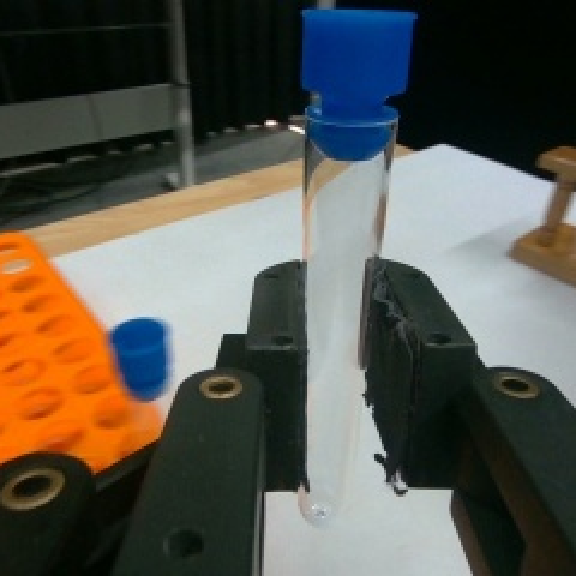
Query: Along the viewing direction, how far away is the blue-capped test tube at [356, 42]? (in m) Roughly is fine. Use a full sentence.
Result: The blue-capped test tube at [356, 42] lies at roughly 0.06 meters from the camera.
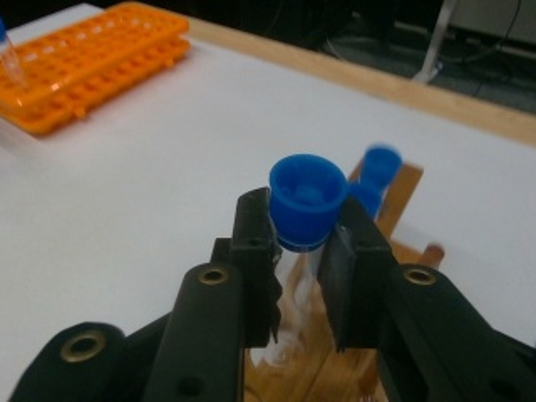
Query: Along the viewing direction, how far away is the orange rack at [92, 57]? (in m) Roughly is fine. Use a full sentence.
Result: The orange rack at [92, 57] lies at roughly 0.41 meters from the camera.
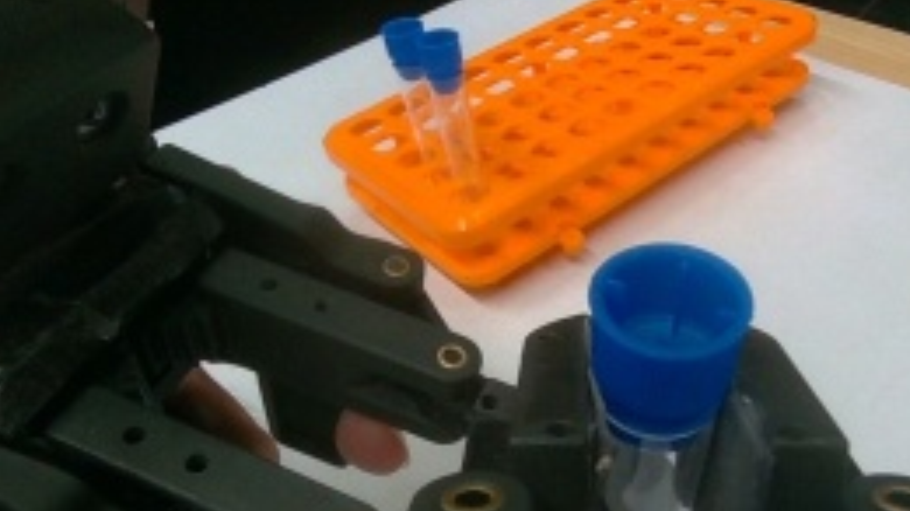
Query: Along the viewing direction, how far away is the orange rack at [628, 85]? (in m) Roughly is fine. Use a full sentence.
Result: The orange rack at [628, 85] lies at roughly 0.37 meters from the camera.
